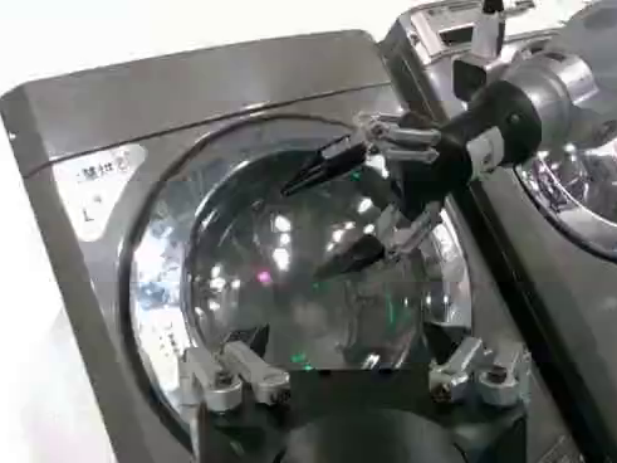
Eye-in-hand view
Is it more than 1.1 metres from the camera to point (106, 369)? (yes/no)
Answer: No
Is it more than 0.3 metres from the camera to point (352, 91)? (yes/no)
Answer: Yes
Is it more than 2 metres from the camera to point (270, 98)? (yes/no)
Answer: No
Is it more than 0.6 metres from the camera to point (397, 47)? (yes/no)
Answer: Yes
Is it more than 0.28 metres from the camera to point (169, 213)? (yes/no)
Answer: Yes
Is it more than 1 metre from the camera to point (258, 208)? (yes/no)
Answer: No
